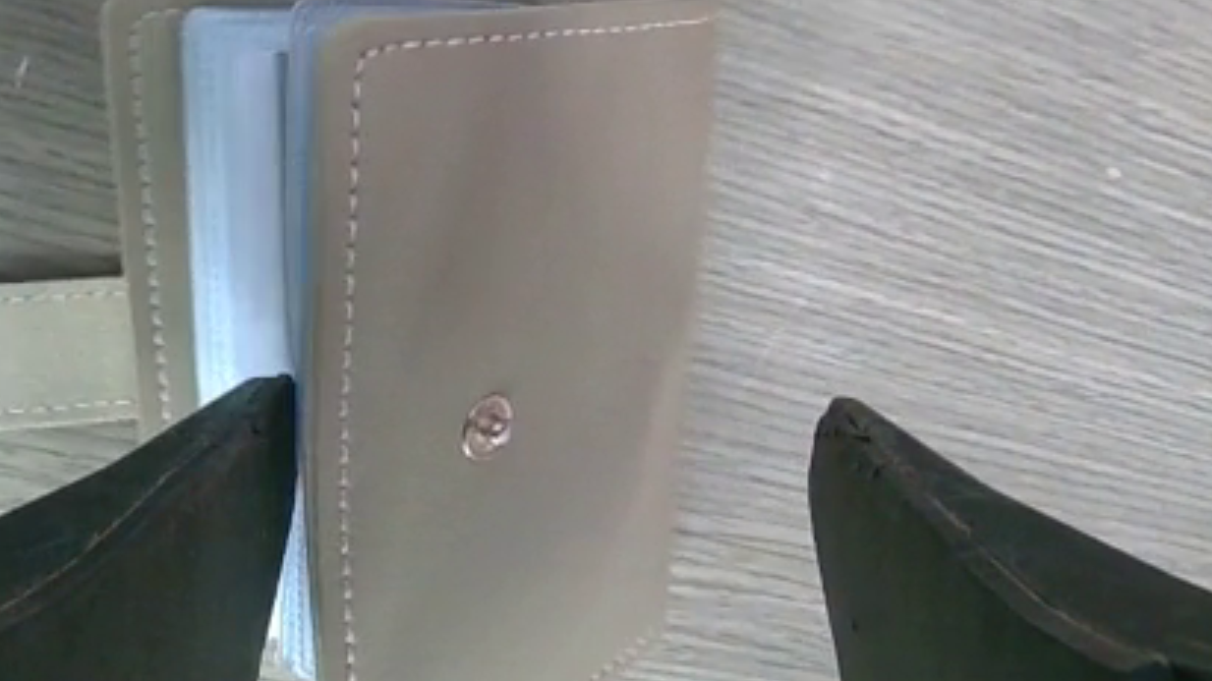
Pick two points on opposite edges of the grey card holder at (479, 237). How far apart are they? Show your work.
Real span ≈ 12.4 cm
Edge pixels: (104, 16), (641, 647)
Span in the image = sqrt((641 - 104)^2 + (647 - 16)^2) = 829 px
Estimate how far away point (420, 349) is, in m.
0.138
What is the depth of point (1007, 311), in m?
0.206
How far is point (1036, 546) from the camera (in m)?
0.094
